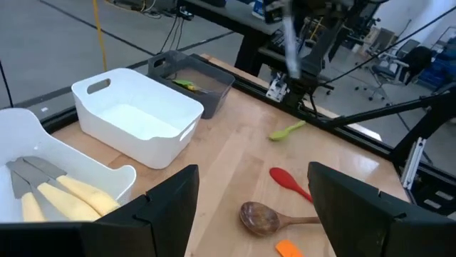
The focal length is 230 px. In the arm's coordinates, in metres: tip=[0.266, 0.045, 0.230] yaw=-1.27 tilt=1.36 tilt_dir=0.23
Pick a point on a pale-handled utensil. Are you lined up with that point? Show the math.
Pale-handled utensil: at (97, 198)
Going straight down, the gripper lands: below the image
Offset right in the image ≈ -0.100 m
Offset up in the image ≈ 0.071 m
Image right, in the arm's axes = (cos(yaw), sin(yaw)) = (cos(-1.27), sin(-1.27)) = (0.296, -0.955)
Image up, in the arm's axes = (-sin(yaw), cos(yaw)) = (0.955, 0.296)
Move = offset right · image right + offset up · image up = -0.100 · (0.296, -0.955) + 0.071 · (0.955, 0.296) = (0.038, 0.117) m
Goal = tip + move = (0.266, 0.045) + (0.038, 0.117) = (0.304, 0.162) m
Length of the move = √(0.038² + 0.117²) = 0.123 m
Lined up (within 0.02 m)? 0.123 ≥ 0.02, so no
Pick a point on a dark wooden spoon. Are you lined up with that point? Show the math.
Dark wooden spoon: at (263, 220)
Going straight down, the gripper lands: below the image
Offset right in the image ≈ 0.115 m
Offset up in the image ≈ 0.140 m
Image right, in the arm's axes = (cos(yaw), sin(yaw)) = (cos(-1.27), sin(-1.27)) = (0.296, -0.955)
Image up, in the arm's axes = (-sin(yaw), cos(yaw)) = (0.955, 0.296)
Move = offset right · image right + offset up · image up = 0.115 · (0.296, -0.955) + 0.140 · (0.955, 0.296) = (0.168, -0.068) m
Goal = tip + move = (0.266, 0.045) + (0.168, -0.068) = (0.434, -0.023) m
Length of the move = √(0.168² + (-0.068)²) = 0.181 m
Lined up (within 0.02 m)? 0.181 ≥ 0.02, so no
